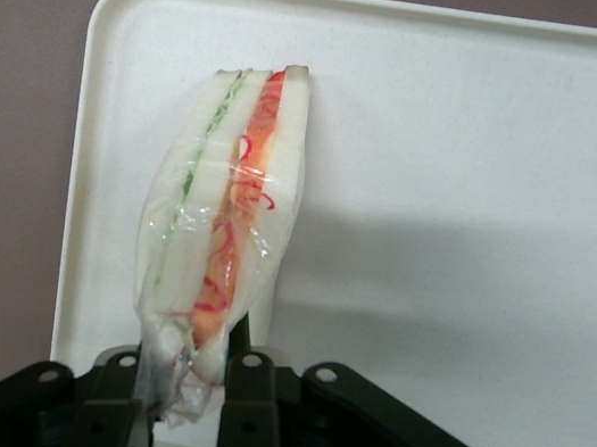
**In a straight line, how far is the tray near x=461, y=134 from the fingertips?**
roughly 6.0 inches

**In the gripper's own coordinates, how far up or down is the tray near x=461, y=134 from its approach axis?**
2.7 inches up

